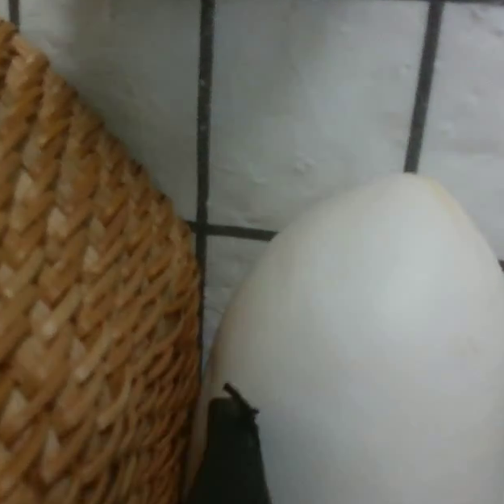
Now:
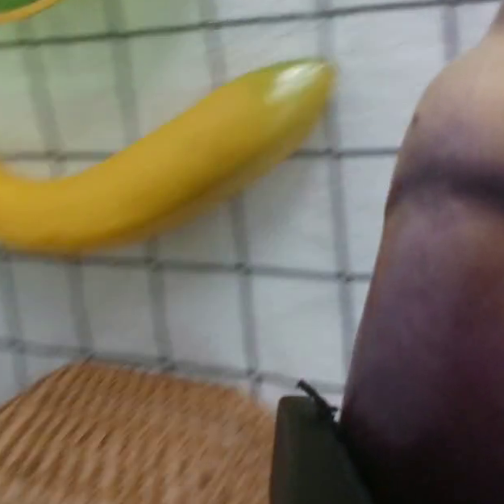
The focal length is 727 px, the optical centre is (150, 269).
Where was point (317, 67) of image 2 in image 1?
out of view
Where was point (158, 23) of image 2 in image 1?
out of view
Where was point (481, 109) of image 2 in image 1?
moved
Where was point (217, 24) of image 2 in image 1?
out of view
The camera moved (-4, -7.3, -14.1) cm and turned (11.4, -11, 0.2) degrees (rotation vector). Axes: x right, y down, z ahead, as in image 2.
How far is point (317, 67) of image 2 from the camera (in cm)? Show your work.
Same point in image 1: out of view, so can't triangulate
Estimated depth ≈ 23.1 cm
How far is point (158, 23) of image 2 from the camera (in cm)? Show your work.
Same point in image 1: out of view, so can't triangulate
Estimated depth ≈ 26.8 cm
